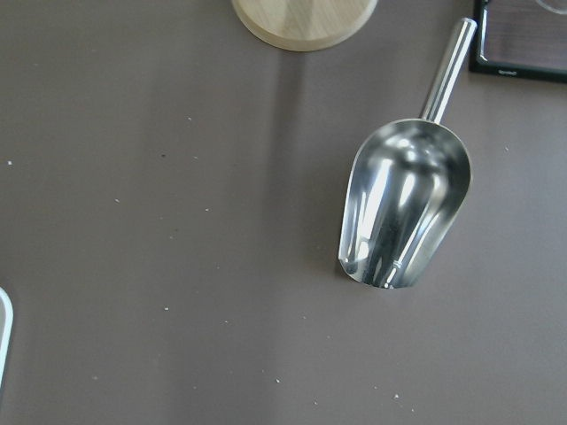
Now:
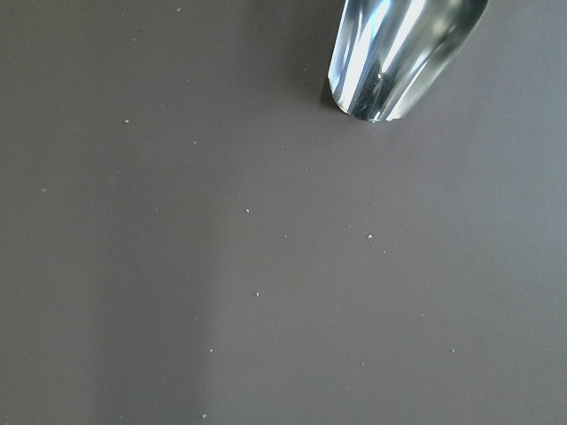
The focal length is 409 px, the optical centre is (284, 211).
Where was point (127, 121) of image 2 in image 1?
[166, 309]
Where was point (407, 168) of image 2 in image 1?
[423, 327]
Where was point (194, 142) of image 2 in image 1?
[226, 322]
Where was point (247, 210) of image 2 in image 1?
[278, 380]
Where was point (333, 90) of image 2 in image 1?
[345, 263]
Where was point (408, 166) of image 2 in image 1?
[423, 324]
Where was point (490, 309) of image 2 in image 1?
out of view
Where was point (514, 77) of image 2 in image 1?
[507, 233]
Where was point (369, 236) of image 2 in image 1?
[396, 396]
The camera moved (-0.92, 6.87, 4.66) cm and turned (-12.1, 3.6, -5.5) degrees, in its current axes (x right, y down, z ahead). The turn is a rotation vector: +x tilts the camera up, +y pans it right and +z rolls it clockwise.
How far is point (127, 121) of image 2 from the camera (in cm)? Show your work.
Same point in image 1: (166, 309)
Lens distortion: small
Corrected for the turn = (166, 309) rotated by (12.1, -3.6, 5.5) degrees = (136, 209)
Parallax in y = 209 - 121 = 88 px
Pixels from centre = 209 - 211 = -2 px
Depth = (focal length · move down - pixels from centre · move ahead) / parallax = (409 · 6.87 - (-2) · 4.66) / 88 = (2809.83 - (-9.32)) / 88 = 2819.15 / 88 = 32.0 cm
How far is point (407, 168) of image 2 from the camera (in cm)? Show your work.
Same point in image 1: (423, 327)
Lens distortion: small
Corrected for the turn = (423, 327) rotated by (12.1, -3.6, 5.5) degrees = (383, 247)
Parallax in y = 247 - 168 = 79 px
Pixels from centre = 247 - 211 = 36 px
Depth = (focal length · move down - pixels from centre · move ahead) / parallax = (409 · 6.87 - 36 · 4.66) / 79 = (2809.83 - 167.76) / 79 = 2642.07 / 79 = 33.4 cm
